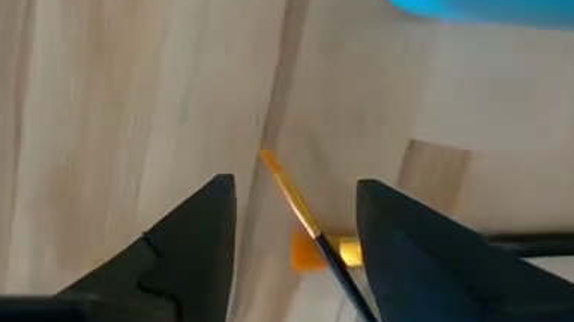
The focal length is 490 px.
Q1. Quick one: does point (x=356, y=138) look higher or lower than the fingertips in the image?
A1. Higher

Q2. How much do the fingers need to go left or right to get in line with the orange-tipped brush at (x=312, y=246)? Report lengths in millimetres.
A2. 11 millimetres right

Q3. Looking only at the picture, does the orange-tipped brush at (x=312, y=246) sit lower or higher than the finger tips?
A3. Lower

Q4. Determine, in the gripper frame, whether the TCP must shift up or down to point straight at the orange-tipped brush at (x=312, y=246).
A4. Down

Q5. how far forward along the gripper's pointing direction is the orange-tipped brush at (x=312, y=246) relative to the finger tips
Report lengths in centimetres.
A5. Approximately 5.0 centimetres

